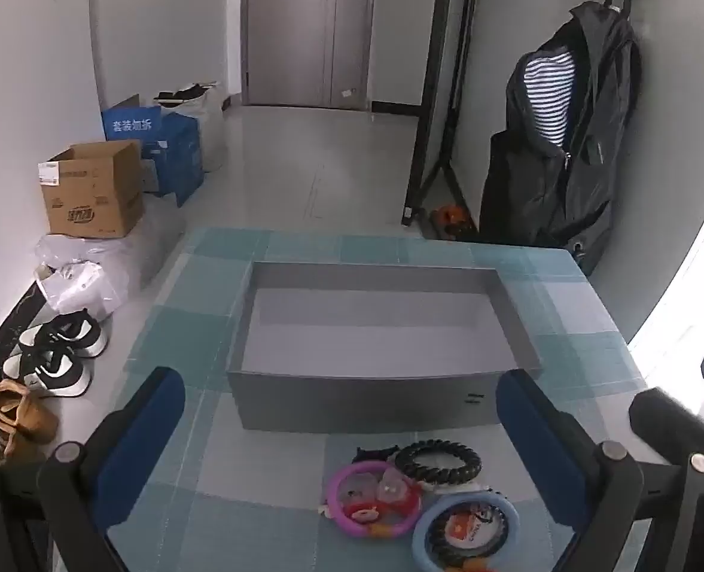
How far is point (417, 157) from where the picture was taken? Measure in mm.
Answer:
Approx. 1008 mm.
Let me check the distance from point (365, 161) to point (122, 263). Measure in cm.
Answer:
Approx. 114.3 cm.
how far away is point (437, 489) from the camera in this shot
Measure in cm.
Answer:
Approx. 17.9 cm.
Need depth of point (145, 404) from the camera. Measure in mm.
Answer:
Approx. 79 mm.
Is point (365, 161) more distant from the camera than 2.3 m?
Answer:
Nope.
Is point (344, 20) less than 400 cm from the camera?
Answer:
Yep.
